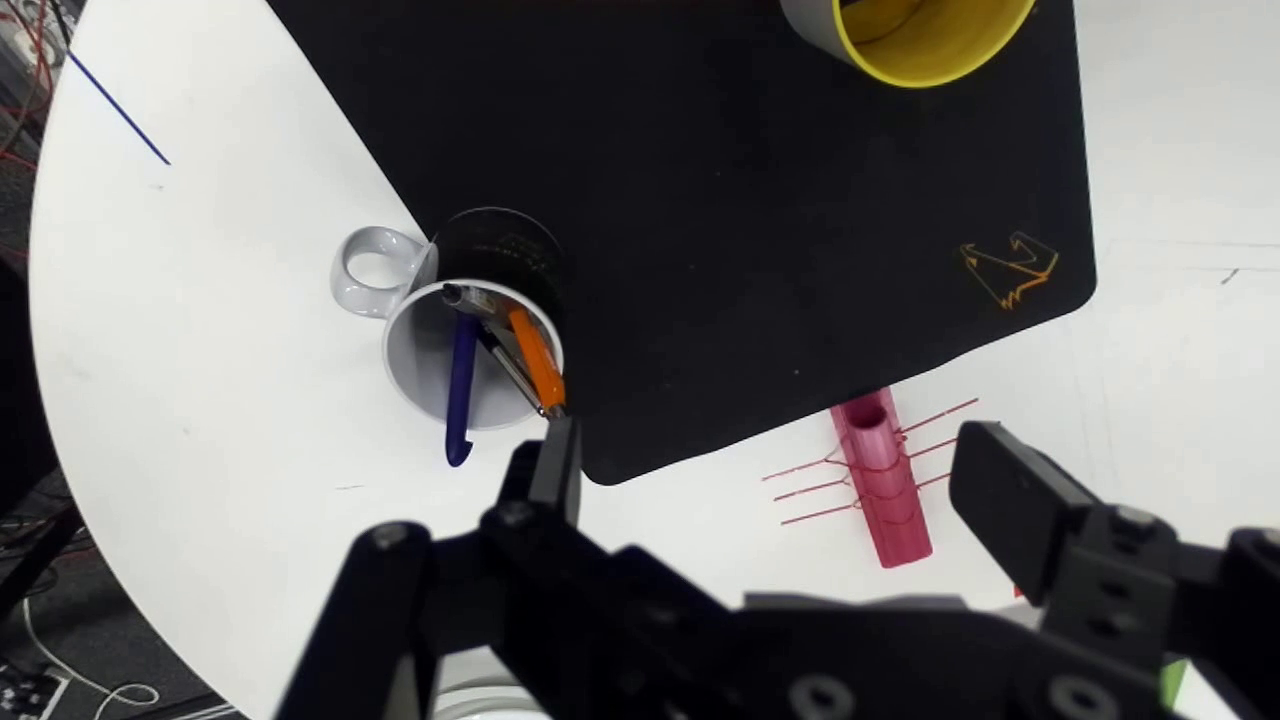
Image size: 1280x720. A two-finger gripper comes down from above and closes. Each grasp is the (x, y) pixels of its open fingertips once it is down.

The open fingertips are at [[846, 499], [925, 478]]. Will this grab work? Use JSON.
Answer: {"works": true}

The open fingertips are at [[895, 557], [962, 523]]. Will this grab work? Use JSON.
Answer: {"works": false, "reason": "finger_hits_object"}

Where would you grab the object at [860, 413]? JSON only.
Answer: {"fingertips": [[847, 499], [925, 474]]}

